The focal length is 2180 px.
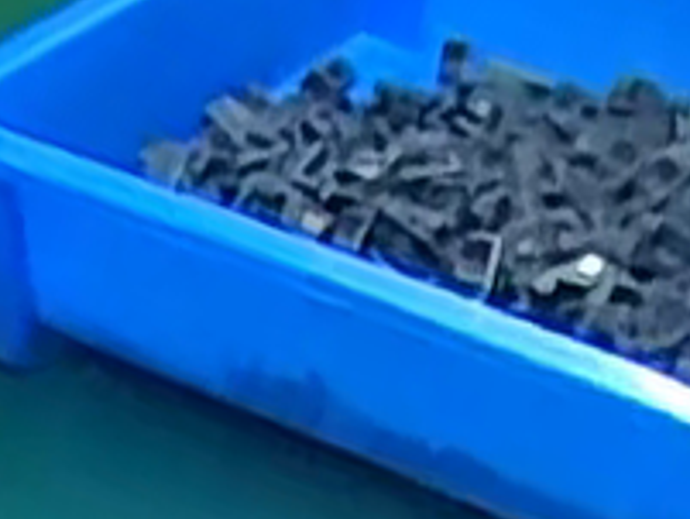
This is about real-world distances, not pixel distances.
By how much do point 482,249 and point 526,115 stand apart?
0.311 feet

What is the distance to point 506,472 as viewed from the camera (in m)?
0.50

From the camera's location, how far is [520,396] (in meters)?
0.48

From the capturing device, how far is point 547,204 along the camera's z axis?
575 mm

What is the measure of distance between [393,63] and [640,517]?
0.837 feet

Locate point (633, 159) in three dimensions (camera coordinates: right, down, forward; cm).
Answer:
(7.9, -2.7, 59.6)

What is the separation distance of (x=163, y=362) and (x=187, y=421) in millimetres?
16

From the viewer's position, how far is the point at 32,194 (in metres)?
0.54

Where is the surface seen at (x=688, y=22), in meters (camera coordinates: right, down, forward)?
(0.101, -0.070, 0.639)

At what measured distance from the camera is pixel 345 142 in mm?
623

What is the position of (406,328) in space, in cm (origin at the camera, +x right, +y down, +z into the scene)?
(1.4, 1.5, 48.7)

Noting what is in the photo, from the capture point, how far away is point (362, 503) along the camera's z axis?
1.728 feet

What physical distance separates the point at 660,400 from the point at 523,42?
245mm

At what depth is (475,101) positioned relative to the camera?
25.18 inches

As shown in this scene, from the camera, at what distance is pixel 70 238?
54.1 cm

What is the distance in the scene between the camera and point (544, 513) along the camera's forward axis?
50.1cm
